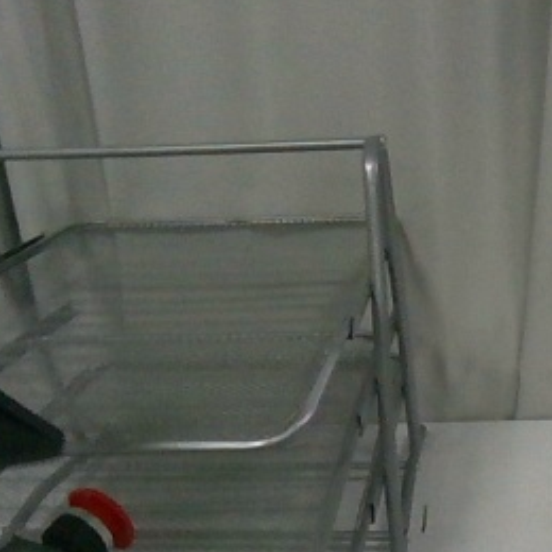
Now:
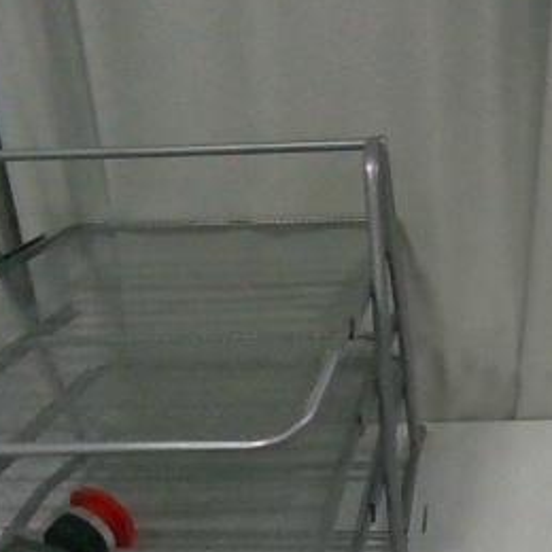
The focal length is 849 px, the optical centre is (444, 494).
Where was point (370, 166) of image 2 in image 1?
[369, 166]
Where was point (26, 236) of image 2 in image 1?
[25, 236]
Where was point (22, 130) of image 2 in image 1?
[20, 129]
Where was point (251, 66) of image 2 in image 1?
[250, 65]
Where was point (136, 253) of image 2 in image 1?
[135, 253]
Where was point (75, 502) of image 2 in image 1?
[74, 502]
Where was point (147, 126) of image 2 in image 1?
[146, 125]
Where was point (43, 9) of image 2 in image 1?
[41, 8]
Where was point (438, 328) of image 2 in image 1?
[438, 327]
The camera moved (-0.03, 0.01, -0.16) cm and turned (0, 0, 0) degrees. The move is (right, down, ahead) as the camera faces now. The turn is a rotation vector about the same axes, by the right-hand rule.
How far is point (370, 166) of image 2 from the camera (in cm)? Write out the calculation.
In image 1: (369, 166)
Lens distortion: small
Corrected for the turn = (369, 166) rotated by (0, 0, 0) degrees = (369, 166)
Shift in x = 369 − 370 = -1 px, too small to triangulate
Estimated depth ≈ 48.0 cm
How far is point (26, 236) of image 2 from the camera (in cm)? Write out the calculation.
In image 1: (25, 236)
Lens distortion: small
Corrected for the turn = (25, 236) rotated by (0, 0, 0) degrees = (25, 236)
Shift in x = 25 − 26 = -1 px, too small to triangulate
Estimated depth ≈ 67.2 cm
